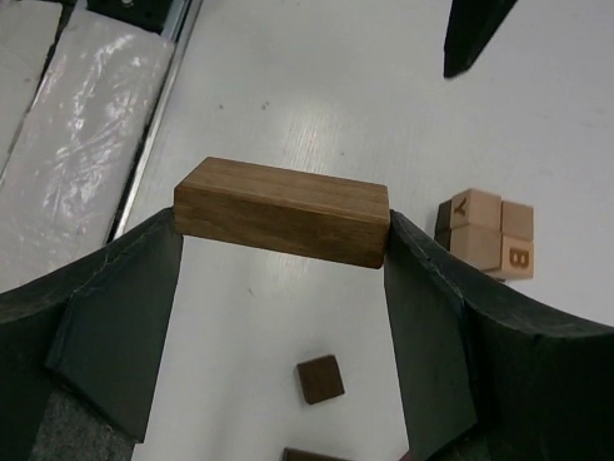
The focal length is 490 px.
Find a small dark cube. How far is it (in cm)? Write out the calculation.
Location: (320, 378)
Edges: (315, 360), (326, 398)
Size in pixels = √((326 - 315)² + (398 - 360)²) = 40 px
Physical size ≈ 2.9 cm
Distance from the camera = focal length × physical size / size in pixels = 490 × 2.9 / 40 = 35.5 cm
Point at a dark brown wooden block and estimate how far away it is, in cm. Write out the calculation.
Location: (229, 201)
Edges: (176, 193), (388, 228)
Size in pixels = √((388 - 176)² + (228 - 193)²) = 215 px
Physical size ≈ 6.0 cm
Distance from the camera = focal length × physical size / size in pixels = 490 × 6.0 / 215 = 13.7 cm
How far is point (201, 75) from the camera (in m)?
0.449
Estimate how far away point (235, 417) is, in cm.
36.9
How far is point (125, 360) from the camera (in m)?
0.102
